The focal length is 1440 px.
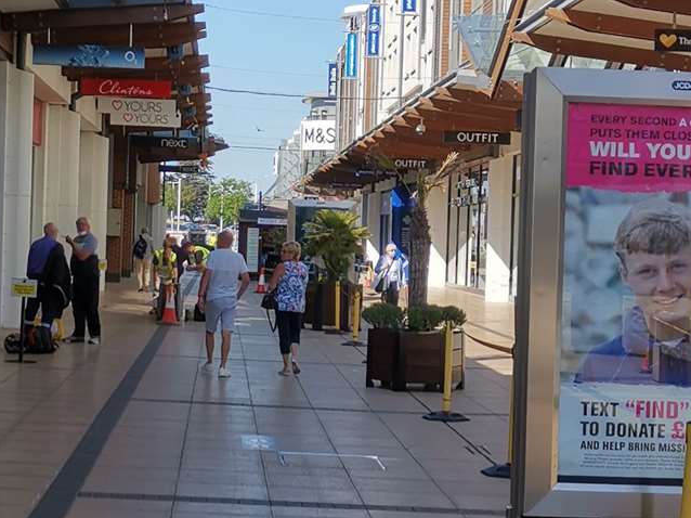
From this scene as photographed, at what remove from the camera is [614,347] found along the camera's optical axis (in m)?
6.67

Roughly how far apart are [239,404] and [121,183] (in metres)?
33.1

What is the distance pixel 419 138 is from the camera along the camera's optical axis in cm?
3560

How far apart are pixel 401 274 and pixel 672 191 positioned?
75.1 ft

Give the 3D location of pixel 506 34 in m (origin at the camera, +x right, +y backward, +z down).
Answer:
(2.36, -21.19, -3.30)

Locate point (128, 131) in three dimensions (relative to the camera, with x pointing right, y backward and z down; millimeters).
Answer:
(-6446, -42483, -3776)

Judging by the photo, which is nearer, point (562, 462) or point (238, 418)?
point (562, 462)

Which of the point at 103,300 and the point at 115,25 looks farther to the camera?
the point at 103,300

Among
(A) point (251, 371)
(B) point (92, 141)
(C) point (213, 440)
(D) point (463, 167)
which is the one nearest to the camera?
(C) point (213, 440)

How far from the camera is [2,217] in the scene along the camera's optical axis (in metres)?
21.6

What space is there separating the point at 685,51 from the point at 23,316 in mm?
8715

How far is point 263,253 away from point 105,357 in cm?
3047

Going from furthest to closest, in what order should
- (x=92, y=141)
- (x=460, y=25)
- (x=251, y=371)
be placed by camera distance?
1. (x=92, y=141)
2. (x=460, y=25)
3. (x=251, y=371)

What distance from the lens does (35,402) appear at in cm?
1329

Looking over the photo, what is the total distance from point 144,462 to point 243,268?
22.4 ft

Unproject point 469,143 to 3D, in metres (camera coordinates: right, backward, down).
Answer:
(2.59, -30.24, -2.42)

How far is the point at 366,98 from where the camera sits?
2786 inches

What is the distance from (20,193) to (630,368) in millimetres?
17078

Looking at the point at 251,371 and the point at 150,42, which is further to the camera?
the point at 150,42

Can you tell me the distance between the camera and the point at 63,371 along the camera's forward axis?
1637cm

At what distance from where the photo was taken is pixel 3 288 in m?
22.0

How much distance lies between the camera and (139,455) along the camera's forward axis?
10.5 meters

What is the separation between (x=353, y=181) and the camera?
59.9 meters
